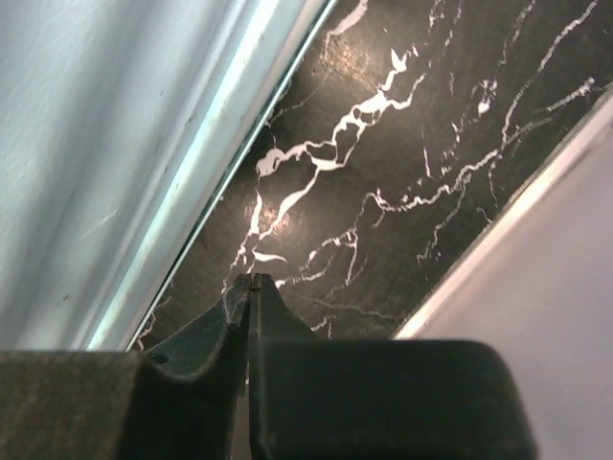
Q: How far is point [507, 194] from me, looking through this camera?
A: 0.273 metres
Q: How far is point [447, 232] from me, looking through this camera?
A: 0.281 metres
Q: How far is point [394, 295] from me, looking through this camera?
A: 0.295 metres
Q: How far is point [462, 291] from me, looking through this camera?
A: 0.315 metres
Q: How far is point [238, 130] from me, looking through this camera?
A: 0.255 metres
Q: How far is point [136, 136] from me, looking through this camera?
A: 0.260 metres
